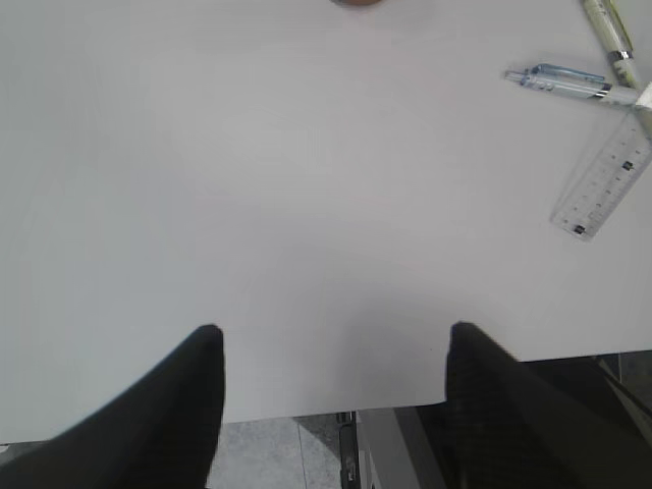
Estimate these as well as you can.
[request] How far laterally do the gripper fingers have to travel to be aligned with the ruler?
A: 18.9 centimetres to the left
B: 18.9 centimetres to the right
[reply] B: 18.9 centimetres to the right
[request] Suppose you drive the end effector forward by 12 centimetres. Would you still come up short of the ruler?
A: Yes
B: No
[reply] A: Yes
